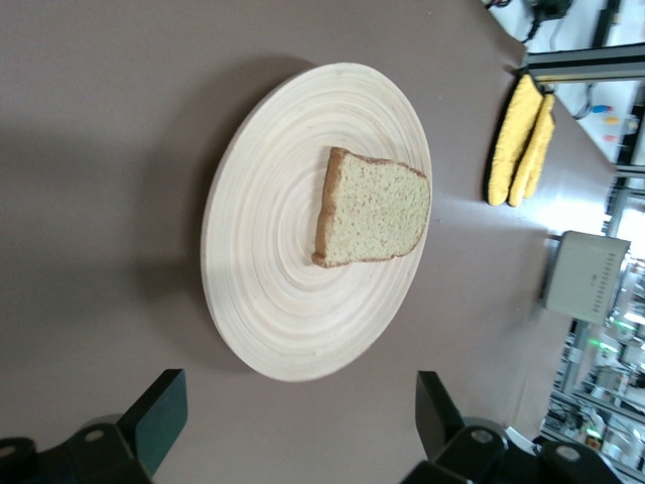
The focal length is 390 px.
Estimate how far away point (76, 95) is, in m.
0.231
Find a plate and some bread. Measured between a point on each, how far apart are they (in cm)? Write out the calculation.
Plate: at (298, 320), depth ~ 39.0 cm
Bread: at (373, 219), depth ~ 41.2 cm
Gap across the image ~ 12.8 cm
Depth gap = 41.2 - 39.0 = 2.2 cm
Total distance = sqrt(gap across the image**2 + depth gap**2) = sqrt(12.8**2 + 2.2**2) = 13.0 cm
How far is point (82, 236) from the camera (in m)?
0.250
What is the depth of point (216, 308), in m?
0.290
